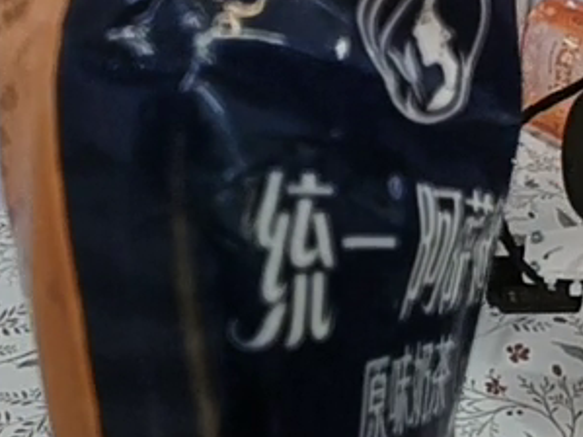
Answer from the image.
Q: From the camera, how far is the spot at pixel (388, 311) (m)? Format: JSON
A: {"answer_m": 0.053}
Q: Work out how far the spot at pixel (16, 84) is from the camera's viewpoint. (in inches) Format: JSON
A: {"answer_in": 1.9}
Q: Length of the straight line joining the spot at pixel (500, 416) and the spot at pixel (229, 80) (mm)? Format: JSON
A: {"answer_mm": 381}
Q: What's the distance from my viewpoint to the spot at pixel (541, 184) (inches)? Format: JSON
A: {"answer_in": 22.9}
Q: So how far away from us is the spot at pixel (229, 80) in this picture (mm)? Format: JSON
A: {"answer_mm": 45}
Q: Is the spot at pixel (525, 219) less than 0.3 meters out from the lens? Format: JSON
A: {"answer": false}
